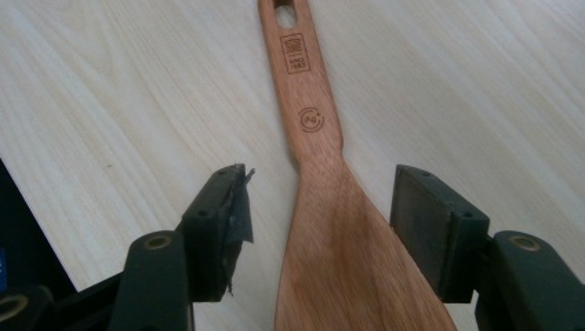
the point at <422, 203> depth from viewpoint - 8.3 centimeters.
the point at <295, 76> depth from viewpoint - 13.9 centimeters.
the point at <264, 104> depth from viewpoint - 14.7 centimeters.
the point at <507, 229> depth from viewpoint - 13.5 centimeters.
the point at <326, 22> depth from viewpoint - 15.5 centimeters.
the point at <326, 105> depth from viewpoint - 13.5 centimeters.
